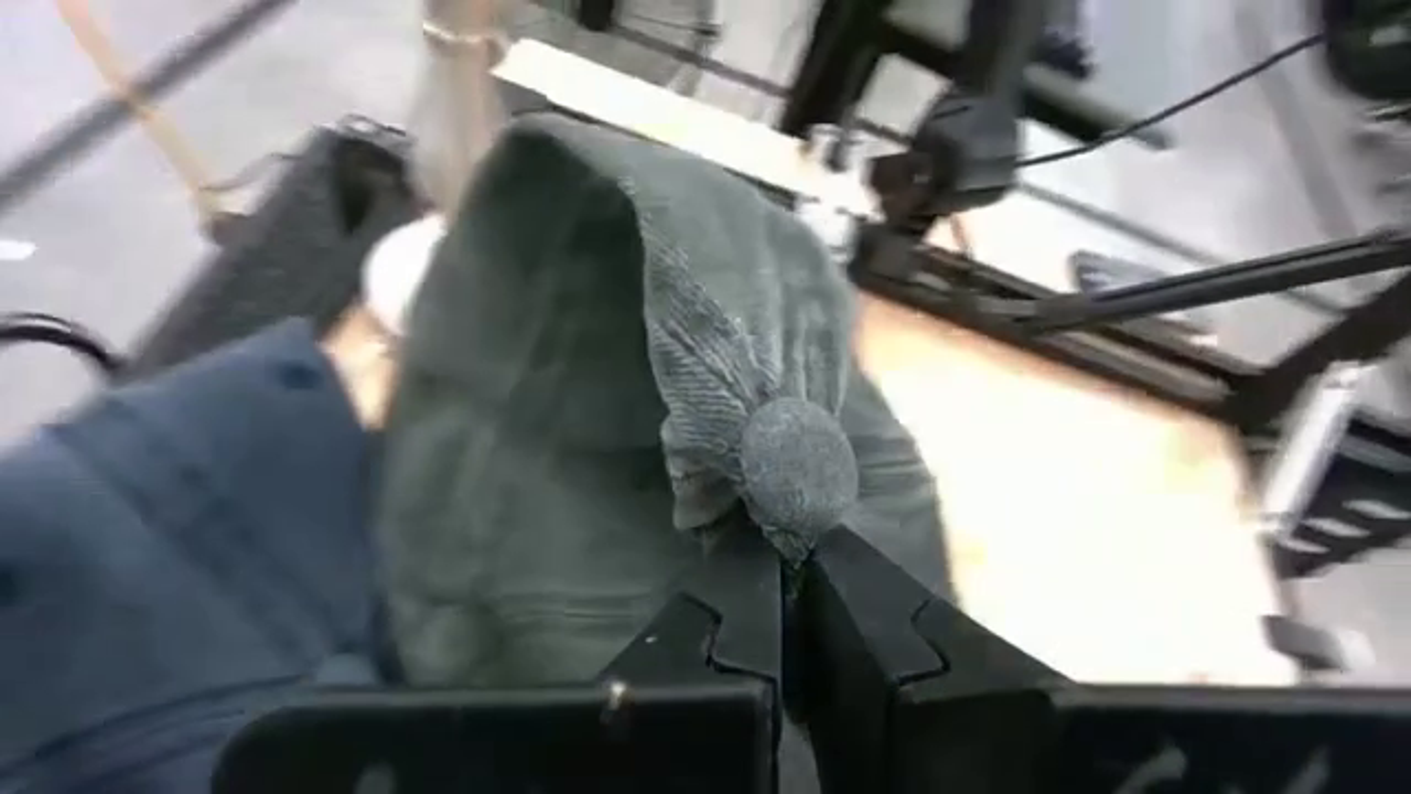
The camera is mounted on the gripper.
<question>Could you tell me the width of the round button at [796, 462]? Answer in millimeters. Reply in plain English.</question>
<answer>Measured across, the round button at [796, 462] comes to 15 millimeters.</answer>
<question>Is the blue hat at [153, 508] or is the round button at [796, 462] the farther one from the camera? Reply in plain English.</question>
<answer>Comparing the blue hat at [153, 508] with the round button at [796, 462], the object at greater depth is the blue hat.</answer>
